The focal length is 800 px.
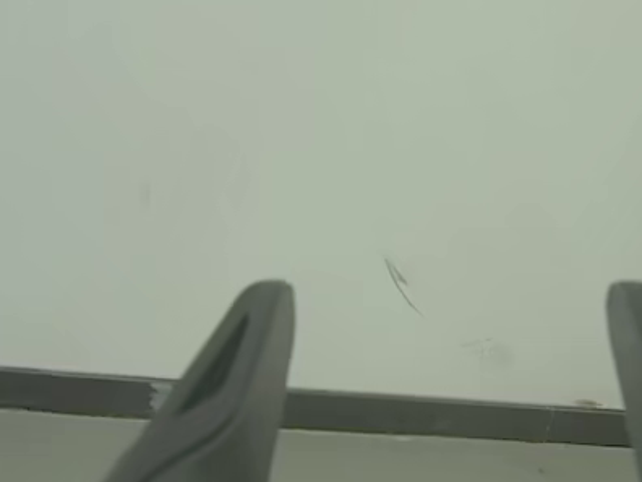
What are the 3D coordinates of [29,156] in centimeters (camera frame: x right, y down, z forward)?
(-20.6, -6.1, 61.2)

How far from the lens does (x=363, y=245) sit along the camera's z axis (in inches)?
24.62

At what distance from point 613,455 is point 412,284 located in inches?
10.32

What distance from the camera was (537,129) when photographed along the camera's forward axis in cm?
55.3

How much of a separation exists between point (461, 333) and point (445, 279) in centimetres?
5.8

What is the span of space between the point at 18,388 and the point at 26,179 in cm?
21.0

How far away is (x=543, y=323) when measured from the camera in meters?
0.65

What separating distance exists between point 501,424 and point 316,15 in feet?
1.32

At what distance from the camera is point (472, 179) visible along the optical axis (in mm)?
583

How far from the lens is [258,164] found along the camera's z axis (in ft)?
1.95

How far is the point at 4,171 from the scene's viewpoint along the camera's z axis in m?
0.62

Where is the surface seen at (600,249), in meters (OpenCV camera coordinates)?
(0.220, 0.008, 0.604)

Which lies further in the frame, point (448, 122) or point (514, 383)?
point (514, 383)

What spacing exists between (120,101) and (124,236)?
0.11m

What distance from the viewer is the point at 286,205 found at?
61.2cm

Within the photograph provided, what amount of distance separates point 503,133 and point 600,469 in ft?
1.11

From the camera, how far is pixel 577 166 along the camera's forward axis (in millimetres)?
566

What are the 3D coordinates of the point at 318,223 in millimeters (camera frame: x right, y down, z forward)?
(0, -13, 619)

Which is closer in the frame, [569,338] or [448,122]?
[448,122]

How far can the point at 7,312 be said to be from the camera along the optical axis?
69.7 centimetres
